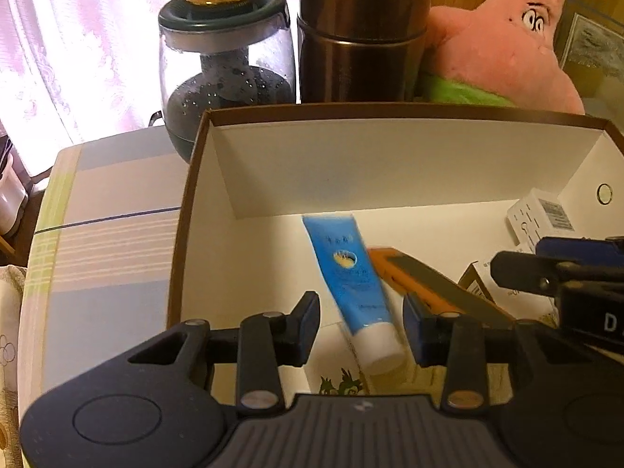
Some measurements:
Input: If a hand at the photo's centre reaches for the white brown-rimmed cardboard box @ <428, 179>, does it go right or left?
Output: Right.
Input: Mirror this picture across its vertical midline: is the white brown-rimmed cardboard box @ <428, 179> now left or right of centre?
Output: Left.
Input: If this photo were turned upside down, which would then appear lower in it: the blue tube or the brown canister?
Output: The brown canister.
